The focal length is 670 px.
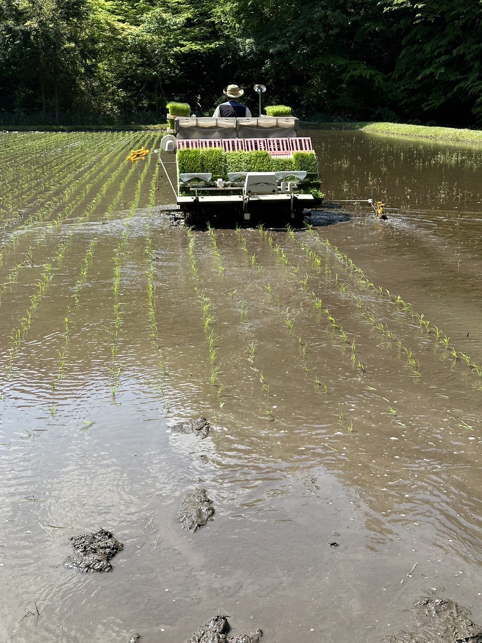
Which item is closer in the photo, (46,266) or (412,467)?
(412,467)

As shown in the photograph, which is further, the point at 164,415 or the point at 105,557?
the point at 164,415

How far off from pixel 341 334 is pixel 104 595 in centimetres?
408

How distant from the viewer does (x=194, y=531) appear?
12.8 feet

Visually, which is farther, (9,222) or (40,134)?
(40,134)

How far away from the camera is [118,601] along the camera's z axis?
11.1 ft

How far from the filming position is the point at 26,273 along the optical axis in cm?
923

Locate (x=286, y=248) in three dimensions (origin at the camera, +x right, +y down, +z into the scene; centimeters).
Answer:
(74, -119, 1090)

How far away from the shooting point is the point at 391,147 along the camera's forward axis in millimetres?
26422

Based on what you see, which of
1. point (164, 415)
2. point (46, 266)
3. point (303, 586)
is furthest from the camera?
point (46, 266)

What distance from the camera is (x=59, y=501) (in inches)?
165

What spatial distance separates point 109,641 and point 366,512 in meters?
1.66

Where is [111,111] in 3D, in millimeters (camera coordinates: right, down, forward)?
(-8734, -14185, 45500)

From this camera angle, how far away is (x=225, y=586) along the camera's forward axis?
136 inches

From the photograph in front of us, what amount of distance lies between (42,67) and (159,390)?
4100 centimetres

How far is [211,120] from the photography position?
13594 millimetres

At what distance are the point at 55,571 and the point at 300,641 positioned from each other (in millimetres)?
1355

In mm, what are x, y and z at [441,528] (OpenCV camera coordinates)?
(1152, 1189, 3871)

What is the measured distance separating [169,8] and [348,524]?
52.5m

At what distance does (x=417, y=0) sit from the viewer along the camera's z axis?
4034 cm

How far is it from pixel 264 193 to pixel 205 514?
9.07m

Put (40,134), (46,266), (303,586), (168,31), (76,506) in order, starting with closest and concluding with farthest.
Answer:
(303,586) → (76,506) → (46,266) → (40,134) → (168,31)

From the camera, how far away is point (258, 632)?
3156 mm
